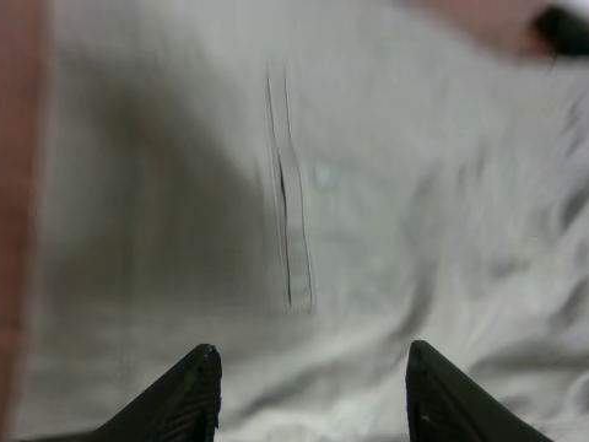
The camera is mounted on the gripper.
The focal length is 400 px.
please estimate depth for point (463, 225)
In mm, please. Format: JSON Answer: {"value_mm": 274}
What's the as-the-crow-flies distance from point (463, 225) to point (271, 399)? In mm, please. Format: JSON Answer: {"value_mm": 175}
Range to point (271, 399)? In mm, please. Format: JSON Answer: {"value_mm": 186}
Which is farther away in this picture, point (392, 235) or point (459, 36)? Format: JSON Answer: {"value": "point (459, 36)"}
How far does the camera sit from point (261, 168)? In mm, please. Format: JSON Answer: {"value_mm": 220}
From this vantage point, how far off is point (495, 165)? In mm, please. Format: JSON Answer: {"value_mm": 308}
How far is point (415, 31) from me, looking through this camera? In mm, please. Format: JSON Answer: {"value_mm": 315}
